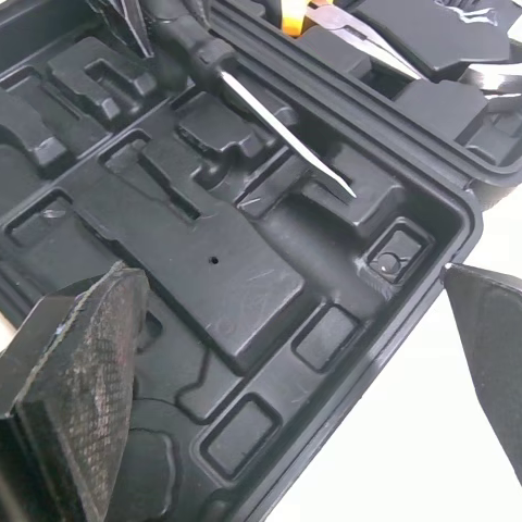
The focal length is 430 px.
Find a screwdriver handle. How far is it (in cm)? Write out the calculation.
Position in the image: (176, 32)
Edges: (170, 53), (199, 24)
Size in pixels = sqrt((199 - 170)^2 + (53 - 24)^2) = 41 px
True size: about 1.5 cm
Depth = focal length * true size / size in pixels = 430 * 1.5 / 41 = 15.7 cm
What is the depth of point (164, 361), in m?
0.136
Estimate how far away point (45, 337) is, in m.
0.062
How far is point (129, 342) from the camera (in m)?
0.086
